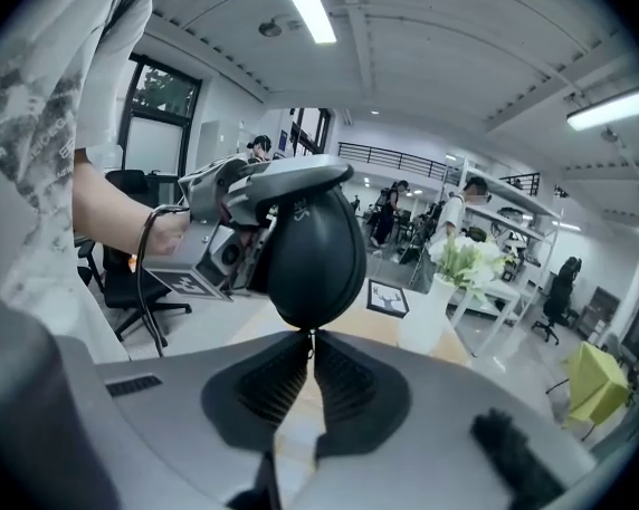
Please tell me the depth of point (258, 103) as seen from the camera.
About 225.0 cm
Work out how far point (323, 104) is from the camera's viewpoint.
About 212.7 cm
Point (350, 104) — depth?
About 201.0 cm
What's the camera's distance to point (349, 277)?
About 9.6 cm
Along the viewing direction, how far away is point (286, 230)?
About 10.9 cm
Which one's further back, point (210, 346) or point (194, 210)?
Point (210, 346)
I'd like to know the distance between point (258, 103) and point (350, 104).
About 164.3 cm
